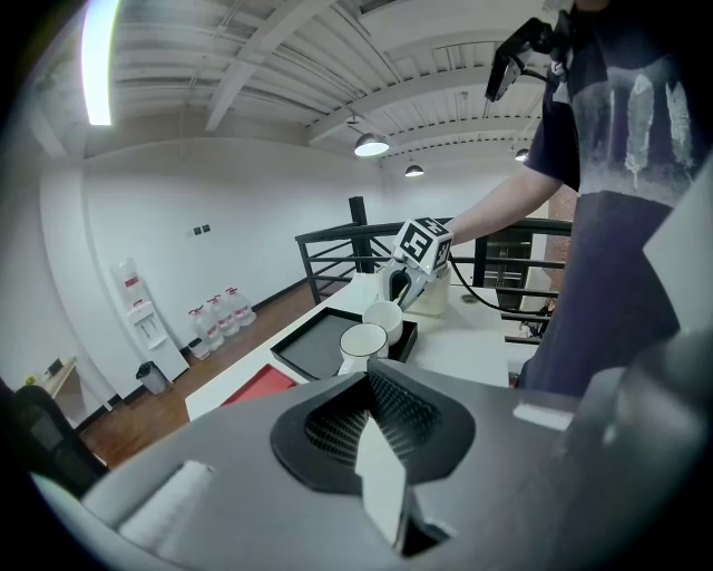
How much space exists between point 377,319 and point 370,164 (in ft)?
15.890

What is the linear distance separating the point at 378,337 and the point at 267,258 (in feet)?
8.491

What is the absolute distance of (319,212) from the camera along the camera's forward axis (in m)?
2.979

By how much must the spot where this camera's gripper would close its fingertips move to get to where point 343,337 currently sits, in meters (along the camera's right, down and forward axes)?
(-0.036, 0.037, 0.160)

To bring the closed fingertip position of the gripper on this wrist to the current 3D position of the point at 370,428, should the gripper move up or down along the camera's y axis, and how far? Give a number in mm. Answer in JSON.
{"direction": "down", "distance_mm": 178}

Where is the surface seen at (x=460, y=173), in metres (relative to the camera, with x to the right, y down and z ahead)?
(2.445, -2.679, 3.337)

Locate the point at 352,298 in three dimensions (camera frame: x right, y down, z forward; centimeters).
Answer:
(-3.1, 6.0, 64.3)

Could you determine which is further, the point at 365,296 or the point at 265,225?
the point at 265,225

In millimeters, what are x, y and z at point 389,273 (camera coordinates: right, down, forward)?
(61, -19, 357)

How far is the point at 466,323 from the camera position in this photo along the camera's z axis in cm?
40.0

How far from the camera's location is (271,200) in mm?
2265

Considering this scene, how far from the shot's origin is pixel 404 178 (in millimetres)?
4092

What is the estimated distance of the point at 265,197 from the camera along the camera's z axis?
2.193m

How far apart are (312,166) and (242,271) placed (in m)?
2.224

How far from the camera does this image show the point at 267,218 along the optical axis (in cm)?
227.5

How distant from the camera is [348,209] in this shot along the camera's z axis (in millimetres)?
3538

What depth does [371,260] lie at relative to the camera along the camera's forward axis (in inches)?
45.10

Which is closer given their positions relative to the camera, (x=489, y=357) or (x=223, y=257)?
(x=489, y=357)

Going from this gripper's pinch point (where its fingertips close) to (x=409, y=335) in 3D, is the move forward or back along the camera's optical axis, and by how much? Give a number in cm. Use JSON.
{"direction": "forward", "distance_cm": 27.2}

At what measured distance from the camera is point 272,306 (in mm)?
2378

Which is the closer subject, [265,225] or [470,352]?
[470,352]

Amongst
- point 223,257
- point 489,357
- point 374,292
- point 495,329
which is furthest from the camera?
point 223,257

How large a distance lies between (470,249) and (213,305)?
4816 millimetres

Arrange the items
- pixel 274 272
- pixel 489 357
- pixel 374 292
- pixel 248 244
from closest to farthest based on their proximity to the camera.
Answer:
pixel 489 357 → pixel 374 292 → pixel 248 244 → pixel 274 272

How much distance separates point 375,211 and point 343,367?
15.101ft

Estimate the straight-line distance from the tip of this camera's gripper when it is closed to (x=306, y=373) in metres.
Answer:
0.264

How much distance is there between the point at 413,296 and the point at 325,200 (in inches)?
128.85
